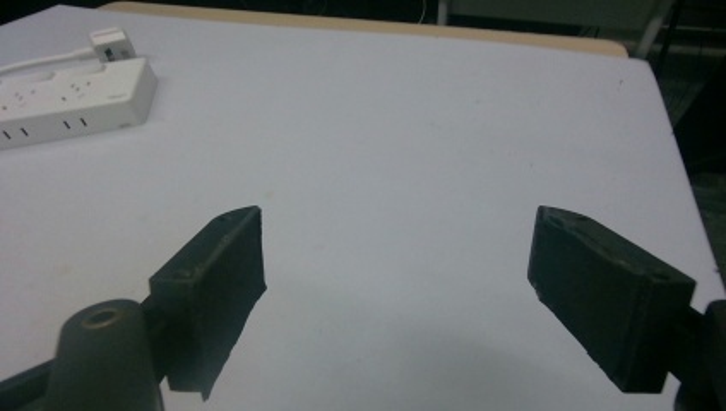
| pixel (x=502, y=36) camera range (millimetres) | 415 |
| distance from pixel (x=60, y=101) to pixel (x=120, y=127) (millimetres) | 48 |
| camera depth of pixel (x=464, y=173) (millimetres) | 243 |
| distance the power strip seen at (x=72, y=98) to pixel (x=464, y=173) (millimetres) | 323 |
